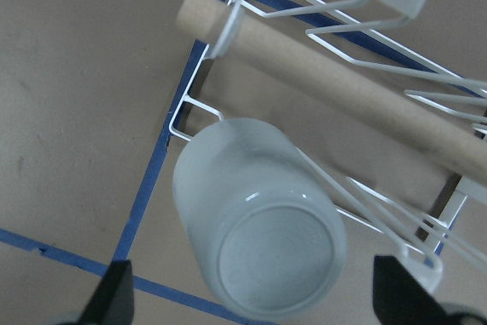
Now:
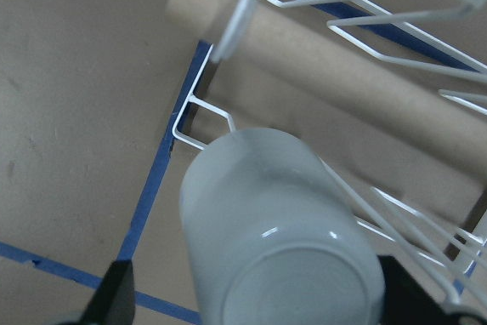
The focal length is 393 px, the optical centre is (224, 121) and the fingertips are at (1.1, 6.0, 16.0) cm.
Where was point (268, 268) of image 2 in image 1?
[253, 224]
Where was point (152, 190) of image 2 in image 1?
[150, 182]
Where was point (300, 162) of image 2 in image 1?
[277, 144]
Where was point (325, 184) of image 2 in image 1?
[299, 161]
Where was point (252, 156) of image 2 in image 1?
[238, 139]
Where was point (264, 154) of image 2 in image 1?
[248, 138]
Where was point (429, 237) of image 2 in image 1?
[400, 222]
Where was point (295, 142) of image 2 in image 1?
[273, 129]
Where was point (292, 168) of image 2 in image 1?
[271, 148]
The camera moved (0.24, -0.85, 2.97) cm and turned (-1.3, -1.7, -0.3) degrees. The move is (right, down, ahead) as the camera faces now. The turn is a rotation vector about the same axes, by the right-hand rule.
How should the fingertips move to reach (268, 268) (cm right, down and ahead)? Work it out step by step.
Match in image 1: (253, 224)
Lens distortion: small
With the camera's turn undone = (253, 224) rotated by (1.3, 1.7, 0.3) degrees = (264, 215)
Shift in y = 215 - 268 = -53 px
Pixels from centre = 215 - 121 = 94 px
Depth = (focal length × move down - pixels from centre × move ahead) / shift = (393 × (-0.85) - 94 × 2.97) / (-53) = (-334.05 - 279.18) / (-53) = -613.23 / (-53) = 11.6 cm
Right of the camera = (x - centre x) × depth / focal length = (268 - 224) × 11.6 / 393 = 1.3 cm
Down from the camera = (y - centre y) × depth / focal length = (268 - 121) × 11.6 / 393 = 4.3 cm
Offset = (right, down, depth) - fingertips = (1.3, 4.3, 11.6) - (1.1, 6.0, 16.0) = (0.2, -1.7, -4.4) cm
Would the fingertips close on that exact spot? no
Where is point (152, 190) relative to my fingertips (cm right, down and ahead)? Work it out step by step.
Match in image 1: (150, 182)
Lens distortion: small
With the camera's turn undone = (150, 182) rotated by (1.3, 1.7, 0.3) degrees = (162, 172)
Shift in y = 172 - 190 = -18 px
Pixels from centre = 172 - 121 = 51 px
Depth = (focal length × move down - pixels from centre × move ahead) / shift = (393 × (-0.85) - 51 × 2.97) / (-18) = (-334.05 - 151.47) / (-18) = -485.52 / (-18) = 27.0 cm
Right of the camera = (x - centre x) × depth / focal length = (152 - 224) × 27.0 / 393 = -4.9 cm
Down from the camera = (y - centre y) × depth / focal length = (190 - 121) × 27.0 / 393 = 4.7 cm
Offset = (right, down, depth) - fingertips = (-4.9, 4.7, 27.0) - (1.1, 6.0, 16.0) = (-6.0, -1.3, 11.0) cm
Would the fingertips close on that exact spot? no
